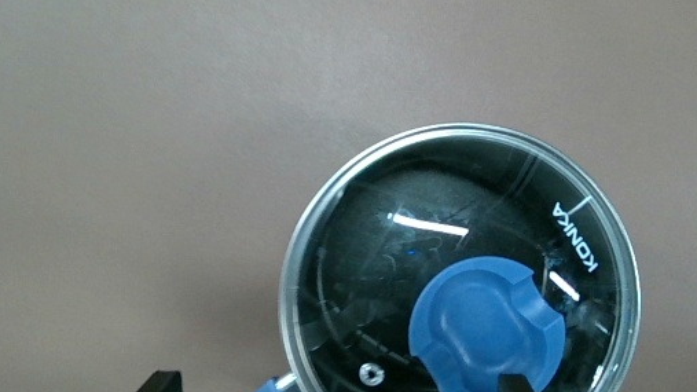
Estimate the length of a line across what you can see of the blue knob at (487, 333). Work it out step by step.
True size ≈ 5.5 cm
Opposite edges: (429, 373), (542, 296)
Apparent size = √((542 - 429)² + (373 - 296)²) = 137 px
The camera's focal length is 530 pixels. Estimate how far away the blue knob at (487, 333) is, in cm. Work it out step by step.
Depth = focal length × true size / apparent size = 530 × 5.5 / 137 = 21.3 cm
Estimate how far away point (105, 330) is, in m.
0.329
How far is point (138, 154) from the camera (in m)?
0.330
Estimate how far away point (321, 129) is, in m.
0.335
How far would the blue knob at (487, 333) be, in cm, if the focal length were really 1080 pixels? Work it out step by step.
Depth = focal length × true size / apparent size = 1080 × 5.5 / 137 = 43.4 cm
